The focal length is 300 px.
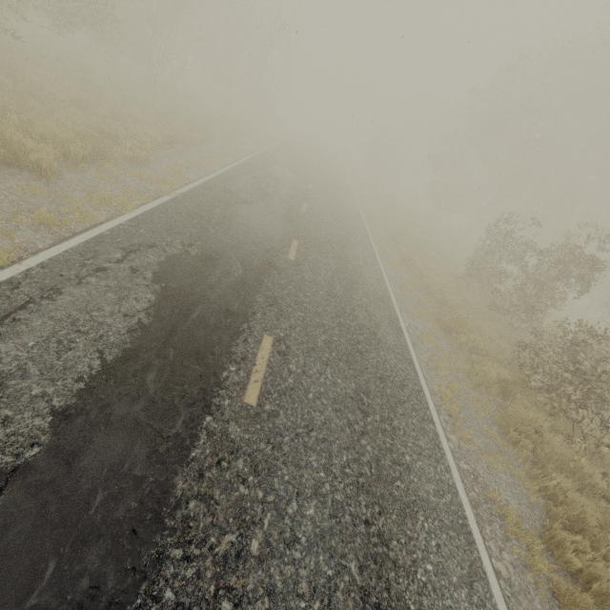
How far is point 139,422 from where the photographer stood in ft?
10.7

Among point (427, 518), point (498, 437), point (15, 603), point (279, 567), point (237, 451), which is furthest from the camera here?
point (498, 437)

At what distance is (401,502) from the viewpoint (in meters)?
4.02

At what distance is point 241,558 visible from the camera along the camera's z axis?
276cm

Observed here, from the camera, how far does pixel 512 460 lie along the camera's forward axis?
627cm

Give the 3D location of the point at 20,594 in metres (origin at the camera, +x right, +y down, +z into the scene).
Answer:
(-1.93, 1.96, 2.07)

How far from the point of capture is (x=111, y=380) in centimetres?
350

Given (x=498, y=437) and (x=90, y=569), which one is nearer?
(x=90, y=569)

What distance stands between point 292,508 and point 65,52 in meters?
21.1

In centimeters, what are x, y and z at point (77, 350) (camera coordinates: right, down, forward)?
(-270, 54, 363)

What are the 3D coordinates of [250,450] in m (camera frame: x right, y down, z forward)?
(-0.64, 1.71, 3.58)

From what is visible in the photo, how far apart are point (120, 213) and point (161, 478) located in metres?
5.80

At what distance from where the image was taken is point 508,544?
4.58 metres

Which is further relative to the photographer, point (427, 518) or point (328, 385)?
point (328, 385)

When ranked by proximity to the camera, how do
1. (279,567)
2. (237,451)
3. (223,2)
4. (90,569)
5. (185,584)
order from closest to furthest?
(90,569), (185,584), (279,567), (237,451), (223,2)

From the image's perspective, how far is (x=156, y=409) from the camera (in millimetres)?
3467

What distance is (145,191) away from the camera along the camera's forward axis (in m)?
8.16

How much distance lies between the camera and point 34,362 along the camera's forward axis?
3.31 meters

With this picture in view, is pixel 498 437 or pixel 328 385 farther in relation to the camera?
pixel 498 437

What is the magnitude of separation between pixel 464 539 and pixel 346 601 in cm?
216

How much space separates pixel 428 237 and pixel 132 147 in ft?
62.9

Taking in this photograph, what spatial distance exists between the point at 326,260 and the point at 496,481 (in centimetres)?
668

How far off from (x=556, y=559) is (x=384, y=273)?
28.3 ft
